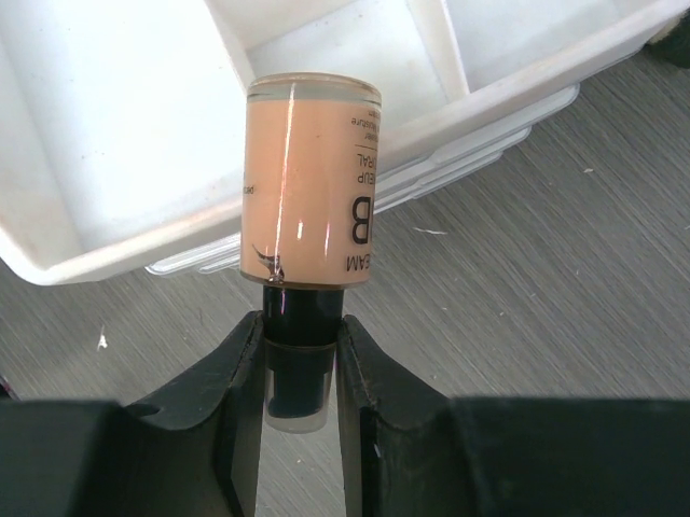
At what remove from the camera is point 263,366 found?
0.396 feet

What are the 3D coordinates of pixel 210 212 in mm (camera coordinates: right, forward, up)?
(-44, 150, 15)

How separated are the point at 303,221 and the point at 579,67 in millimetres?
95

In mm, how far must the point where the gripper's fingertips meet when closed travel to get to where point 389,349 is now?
237

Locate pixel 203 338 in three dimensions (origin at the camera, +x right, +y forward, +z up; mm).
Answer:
(-120, 384, -68)

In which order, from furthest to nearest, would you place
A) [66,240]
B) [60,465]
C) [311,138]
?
[66,240]
[311,138]
[60,465]

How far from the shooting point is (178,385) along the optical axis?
0.276ft

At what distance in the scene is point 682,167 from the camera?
0.356 meters

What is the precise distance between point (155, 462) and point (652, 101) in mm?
415

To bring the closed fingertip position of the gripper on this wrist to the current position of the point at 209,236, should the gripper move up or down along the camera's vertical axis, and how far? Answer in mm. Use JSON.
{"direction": "up", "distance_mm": 28}

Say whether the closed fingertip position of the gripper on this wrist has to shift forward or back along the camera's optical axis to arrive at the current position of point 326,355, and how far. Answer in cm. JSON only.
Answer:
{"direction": "back", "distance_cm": 1.9}

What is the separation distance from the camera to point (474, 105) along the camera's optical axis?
0.139 m

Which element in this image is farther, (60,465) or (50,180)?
(50,180)

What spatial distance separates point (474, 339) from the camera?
36.9 centimetres

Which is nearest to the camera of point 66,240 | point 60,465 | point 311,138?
point 60,465

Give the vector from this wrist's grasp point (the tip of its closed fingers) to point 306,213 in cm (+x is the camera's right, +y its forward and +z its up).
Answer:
(0.5, -3.3, 3.1)

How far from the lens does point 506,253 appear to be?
36.6cm

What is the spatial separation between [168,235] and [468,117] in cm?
10.1

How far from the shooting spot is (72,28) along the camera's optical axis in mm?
174

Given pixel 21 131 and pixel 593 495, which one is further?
pixel 21 131

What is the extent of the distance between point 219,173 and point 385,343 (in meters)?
0.239

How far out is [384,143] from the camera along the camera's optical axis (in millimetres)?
143

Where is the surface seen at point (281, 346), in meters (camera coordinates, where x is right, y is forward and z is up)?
(-0.018, 0.127, -0.024)

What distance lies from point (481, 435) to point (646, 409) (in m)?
0.012

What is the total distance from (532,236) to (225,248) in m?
0.239

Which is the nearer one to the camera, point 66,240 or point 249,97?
point 249,97

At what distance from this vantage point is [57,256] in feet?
0.518
